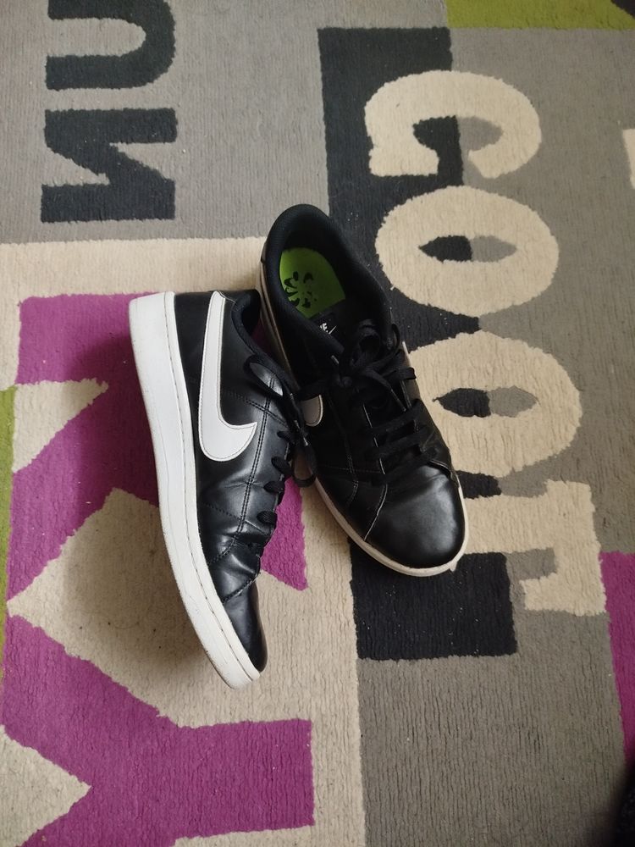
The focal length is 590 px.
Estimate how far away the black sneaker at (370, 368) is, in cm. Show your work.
Edge pixels: (282, 212), (433, 576)
Real size parallel to the image plane: about 29.5 cm
Size in the image = sqrt((433 - 282)^2 + (576 - 212)^2) = 394 px
Distance from the camera = focal length * real size / size in the image = 590 * 29.5 / 394 = 44.2 cm
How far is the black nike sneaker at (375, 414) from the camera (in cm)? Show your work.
Edge pixels: (282, 211), (431, 575)
Real size parallel to the image plane: about 29.5 cm
Size in the image = sqrt((431 - 282)^2 + (575 - 211)^2) = 393 px
Distance from the camera = focal length * real size / size in the image = 590 * 29.5 / 393 = 44.3 cm
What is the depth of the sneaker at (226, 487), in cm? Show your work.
Edge pixels: (195, 291), (259, 677)
Real size parallel to the image plane: about 28.4 cm
Size in the image = sqrt((259 - 195)^2 + (677 - 291)^2) = 391 px
Distance from the camera = focal length * real size / size in the image = 590 * 28.4 / 391 = 42.9 cm
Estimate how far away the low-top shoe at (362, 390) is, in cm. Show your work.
Edge pixels: (283, 210), (432, 575)
Real size parallel to the image plane: about 29.6 cm
Size in the image = sqrt((432 - 283)^2 + (575 - 210)^2) = 394 px
Distance from the camera = focal length * real size / size in the image = 590 * 29.6 / 394 = 44.3 cm
